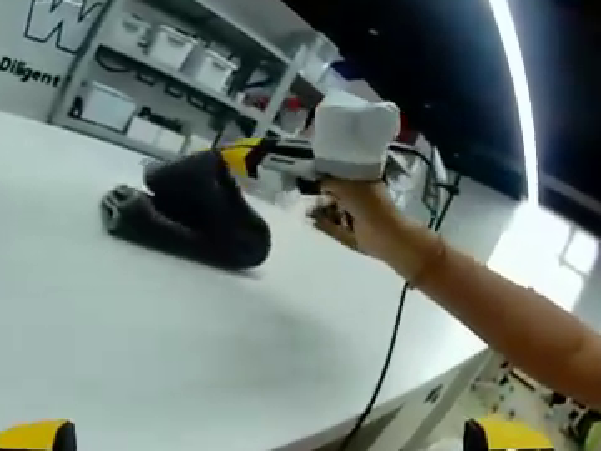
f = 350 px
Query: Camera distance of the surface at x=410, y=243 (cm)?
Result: Looks like 33.3 cm.
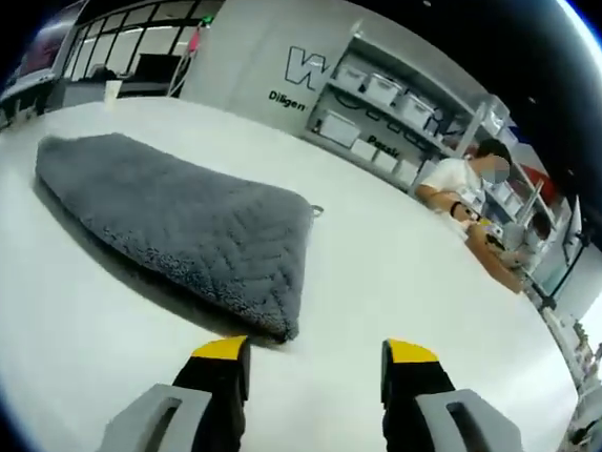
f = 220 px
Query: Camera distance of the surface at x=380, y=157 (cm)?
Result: Looks like 220.4 cm.
